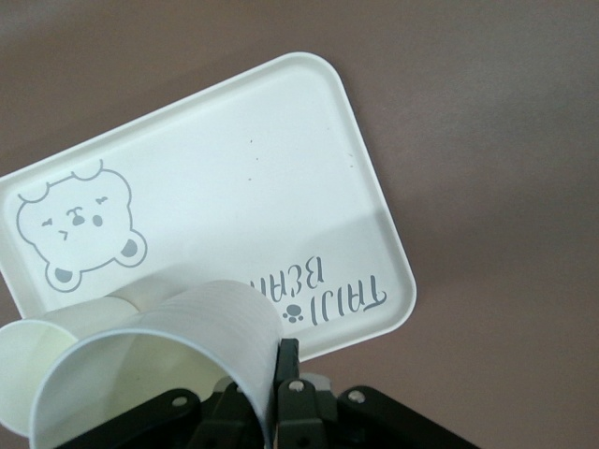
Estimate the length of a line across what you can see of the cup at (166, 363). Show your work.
Real size ≈ 7.2 cm
Opposite edges: (54, 365), (275, 363)
Size in pixels = √((275 - 54)² + (365 - 363)²) = 221 px
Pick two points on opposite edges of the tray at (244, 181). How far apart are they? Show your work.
Real size ≈ 31.4 cm
Opposite edges: (18, 310), (376, 178)
Size in pixels = √((376 - 18)² + (310 - 178)²) = 382 px
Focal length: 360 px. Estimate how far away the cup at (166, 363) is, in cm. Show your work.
Distance from the camera = focal length · real size / size in pixels = 360 · 7.2 / 221 = 11.7 cm
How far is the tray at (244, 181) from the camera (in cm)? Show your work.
Distance from the camera = focal length · real size / size in pixels = 360 · 31.4 / 382 = 29.6 cm
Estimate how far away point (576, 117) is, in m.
0.265
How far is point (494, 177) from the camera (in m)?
0.273
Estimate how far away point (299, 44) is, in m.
0.273
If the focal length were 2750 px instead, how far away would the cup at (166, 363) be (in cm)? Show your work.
Distance from the camera = focal length · real size / size in pixels = 2750 · 7.2 / 221 = 89.6 cm
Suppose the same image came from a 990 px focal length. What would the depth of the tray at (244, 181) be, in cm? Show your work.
Distance from the camera = focal length · real size / size in pixels = 990 · 31.4 / 382 = 81.4 cm
